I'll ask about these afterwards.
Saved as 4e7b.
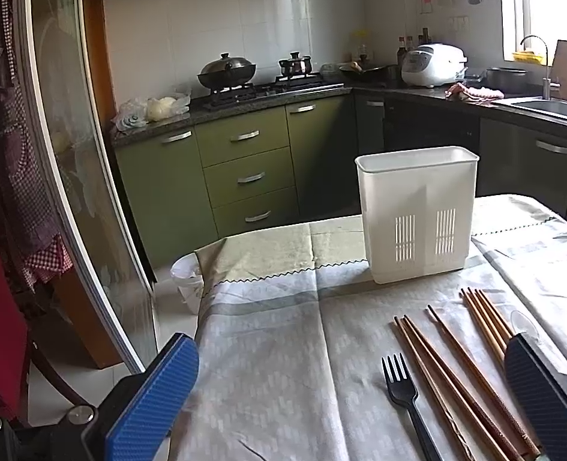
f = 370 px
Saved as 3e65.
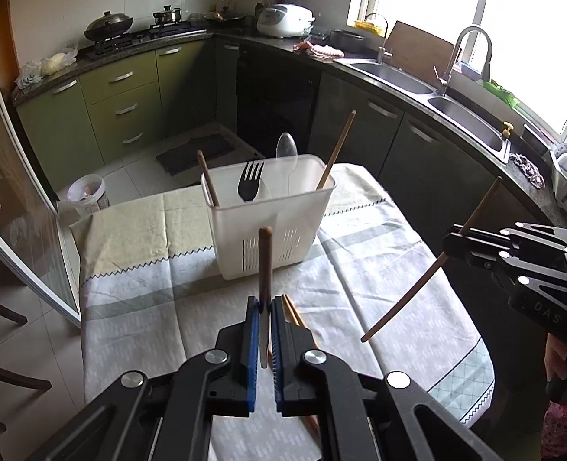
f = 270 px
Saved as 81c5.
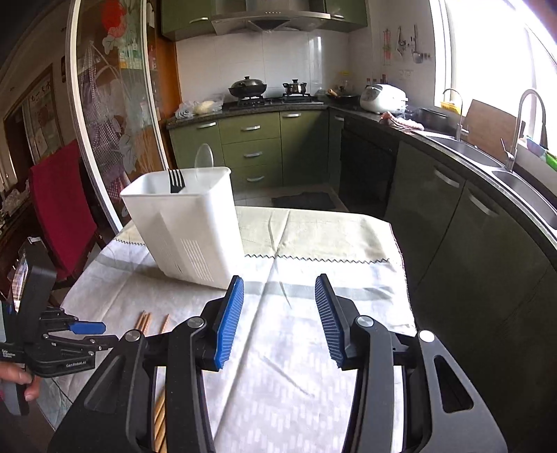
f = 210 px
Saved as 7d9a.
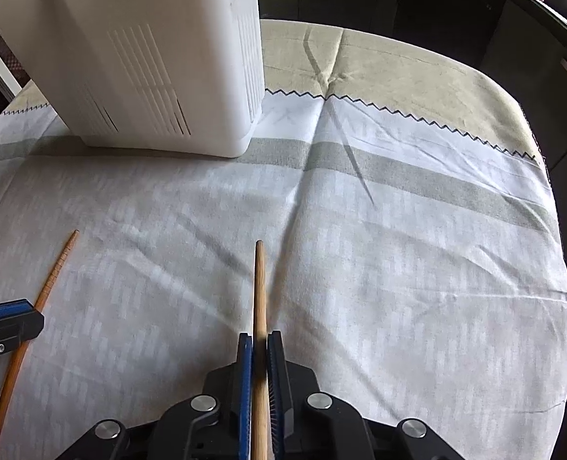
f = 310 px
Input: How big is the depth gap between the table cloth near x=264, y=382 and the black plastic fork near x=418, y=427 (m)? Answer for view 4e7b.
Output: Around 0.1 m.
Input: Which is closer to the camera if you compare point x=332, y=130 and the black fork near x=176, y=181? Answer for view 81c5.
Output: The black fork near x=176, y=181.
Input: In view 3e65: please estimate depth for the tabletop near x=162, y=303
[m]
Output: Around 0.3 m.
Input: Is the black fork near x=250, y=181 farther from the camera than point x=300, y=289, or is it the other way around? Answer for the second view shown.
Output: Point x=300, y=289.
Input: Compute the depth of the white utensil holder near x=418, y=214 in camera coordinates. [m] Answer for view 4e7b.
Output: Around 0.4 m.
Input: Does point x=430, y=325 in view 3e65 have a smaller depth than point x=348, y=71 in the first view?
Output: Yes.
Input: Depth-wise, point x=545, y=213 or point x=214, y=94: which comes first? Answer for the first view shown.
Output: Point x=545, y=213.
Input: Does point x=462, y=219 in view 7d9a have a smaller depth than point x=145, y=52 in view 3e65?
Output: Yes.
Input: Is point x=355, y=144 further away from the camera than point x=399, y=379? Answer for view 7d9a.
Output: Yes.
